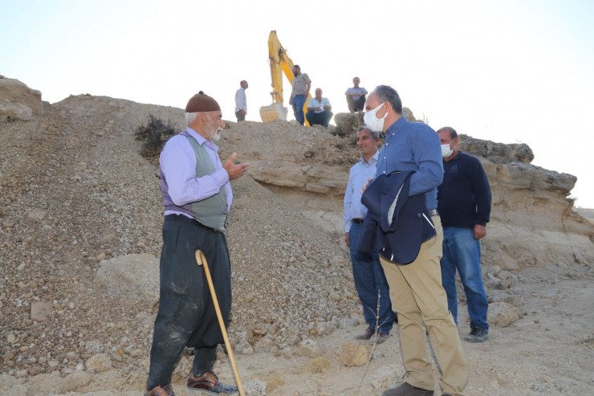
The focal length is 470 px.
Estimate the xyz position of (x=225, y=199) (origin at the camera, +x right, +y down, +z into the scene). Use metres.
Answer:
(-0.52, 0.01, 3.35)

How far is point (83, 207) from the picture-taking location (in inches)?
263

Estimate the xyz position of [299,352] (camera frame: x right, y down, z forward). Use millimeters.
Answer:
(27, 1467, 4438)

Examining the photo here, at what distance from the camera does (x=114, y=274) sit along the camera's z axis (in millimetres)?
5453

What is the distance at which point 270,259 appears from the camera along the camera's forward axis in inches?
261

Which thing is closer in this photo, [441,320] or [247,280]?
[441,320]

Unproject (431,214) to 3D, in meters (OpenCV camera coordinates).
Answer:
(0.92, 0.11, 3.19)

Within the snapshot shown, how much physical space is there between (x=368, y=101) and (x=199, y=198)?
141cm

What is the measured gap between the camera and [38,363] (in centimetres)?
407

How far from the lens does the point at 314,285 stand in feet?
20.8

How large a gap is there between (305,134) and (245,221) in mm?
4362

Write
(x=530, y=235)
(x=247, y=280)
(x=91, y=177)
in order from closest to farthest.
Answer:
(x=247, y=280)
(x=91, y=177)
(x=530, y=235)

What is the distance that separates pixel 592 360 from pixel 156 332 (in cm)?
352

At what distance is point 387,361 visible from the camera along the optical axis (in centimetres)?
401

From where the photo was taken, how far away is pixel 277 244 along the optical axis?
278 inches

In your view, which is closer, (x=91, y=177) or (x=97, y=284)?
(x=97, y=284)

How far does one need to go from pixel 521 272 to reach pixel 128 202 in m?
7.23

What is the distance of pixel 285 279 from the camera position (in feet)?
20.4

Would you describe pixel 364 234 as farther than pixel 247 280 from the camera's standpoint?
No

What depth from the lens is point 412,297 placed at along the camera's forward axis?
320 cm

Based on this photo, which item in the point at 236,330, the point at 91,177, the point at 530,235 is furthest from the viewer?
the point at 530,235

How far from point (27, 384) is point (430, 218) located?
11.2 feet

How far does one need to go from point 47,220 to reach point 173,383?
11.9 feet
